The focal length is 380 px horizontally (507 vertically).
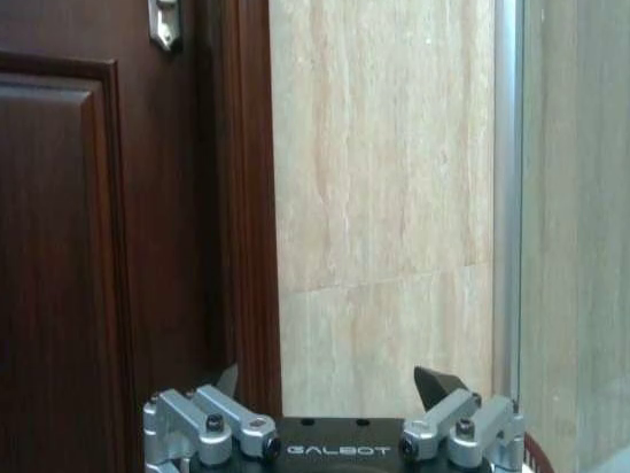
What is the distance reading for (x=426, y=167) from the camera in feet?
2.22

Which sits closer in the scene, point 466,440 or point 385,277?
point 466,440

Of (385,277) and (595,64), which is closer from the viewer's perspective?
(385,277)

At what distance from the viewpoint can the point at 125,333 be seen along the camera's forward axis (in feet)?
1.77

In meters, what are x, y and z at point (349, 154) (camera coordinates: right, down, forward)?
(0.054, -0.098, 0.597)

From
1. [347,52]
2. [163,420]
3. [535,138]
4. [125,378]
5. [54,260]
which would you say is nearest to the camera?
[163,420]

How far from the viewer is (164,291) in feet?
1.84

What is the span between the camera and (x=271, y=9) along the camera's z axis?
1.741 ft

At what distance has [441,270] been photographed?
69.9 cm

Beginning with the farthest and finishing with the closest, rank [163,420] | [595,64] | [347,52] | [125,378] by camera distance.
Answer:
[595,64], [347,52], [125,378], [163,420]

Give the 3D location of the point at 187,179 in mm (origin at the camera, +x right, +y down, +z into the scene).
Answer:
(-196, -66, 571)

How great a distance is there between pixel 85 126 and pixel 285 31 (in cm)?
29.5

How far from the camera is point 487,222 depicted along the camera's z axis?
2.487 ft

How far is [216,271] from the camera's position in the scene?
1.759ft

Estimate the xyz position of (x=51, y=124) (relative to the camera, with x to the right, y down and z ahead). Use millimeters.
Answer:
(-351, -111, 489)

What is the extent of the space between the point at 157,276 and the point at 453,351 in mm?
545

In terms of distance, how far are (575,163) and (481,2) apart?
41.2cm

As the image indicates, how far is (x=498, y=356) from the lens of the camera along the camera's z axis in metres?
0.76

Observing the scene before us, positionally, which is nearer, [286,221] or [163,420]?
[163,420]

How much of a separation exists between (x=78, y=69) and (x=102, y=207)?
0.464 feet

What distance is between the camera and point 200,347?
1.920 feet

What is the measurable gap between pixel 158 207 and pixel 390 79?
40.4cm

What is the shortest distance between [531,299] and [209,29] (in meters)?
0.77
